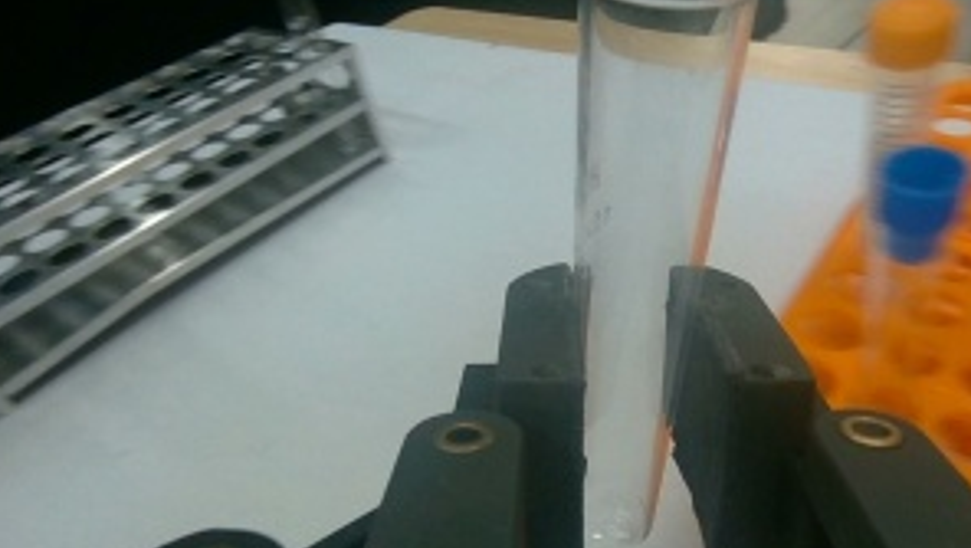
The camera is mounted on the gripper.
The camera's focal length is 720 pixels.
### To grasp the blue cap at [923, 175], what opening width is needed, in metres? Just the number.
0.013

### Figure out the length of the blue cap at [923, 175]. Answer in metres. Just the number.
0.022

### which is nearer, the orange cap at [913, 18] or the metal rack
orange cap

